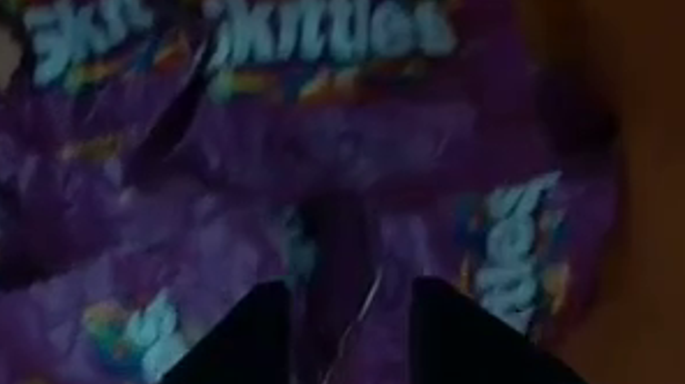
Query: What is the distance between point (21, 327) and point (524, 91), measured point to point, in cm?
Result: Approximately 12.0cm
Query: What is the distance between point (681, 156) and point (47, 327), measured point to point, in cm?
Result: Approximately 13.3cm
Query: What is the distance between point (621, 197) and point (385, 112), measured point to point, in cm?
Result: Approximately 5.4cm
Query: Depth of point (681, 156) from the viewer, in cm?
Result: Approximately 14.5cm
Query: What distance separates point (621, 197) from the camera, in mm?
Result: Approximately 166mm
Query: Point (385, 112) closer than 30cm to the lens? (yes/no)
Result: Yes
